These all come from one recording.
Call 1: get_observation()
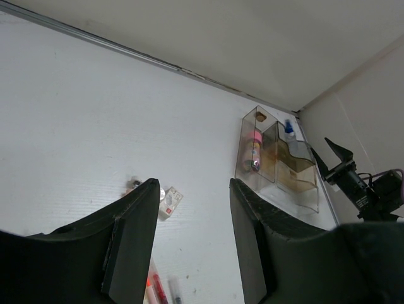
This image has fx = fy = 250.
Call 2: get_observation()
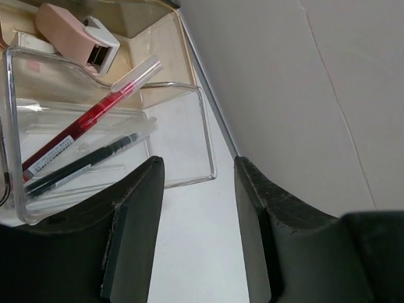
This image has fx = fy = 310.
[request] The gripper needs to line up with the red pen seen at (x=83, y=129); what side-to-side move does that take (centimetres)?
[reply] 7.1 left
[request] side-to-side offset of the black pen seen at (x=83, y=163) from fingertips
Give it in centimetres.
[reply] 8.3 left
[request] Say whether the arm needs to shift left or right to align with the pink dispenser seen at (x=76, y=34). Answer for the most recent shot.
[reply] left
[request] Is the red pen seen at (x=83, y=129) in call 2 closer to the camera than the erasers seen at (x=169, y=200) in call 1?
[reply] yes
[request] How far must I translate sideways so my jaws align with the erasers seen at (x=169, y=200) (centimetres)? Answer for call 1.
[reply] 5.8 left
